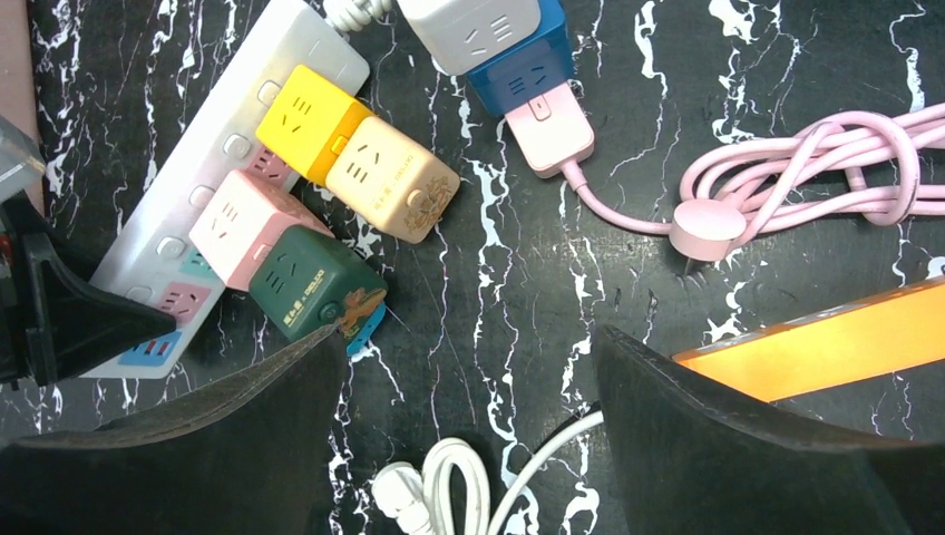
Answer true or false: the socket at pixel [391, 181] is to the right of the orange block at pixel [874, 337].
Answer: false
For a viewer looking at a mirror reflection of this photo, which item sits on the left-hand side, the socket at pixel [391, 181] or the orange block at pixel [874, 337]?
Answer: the orange block
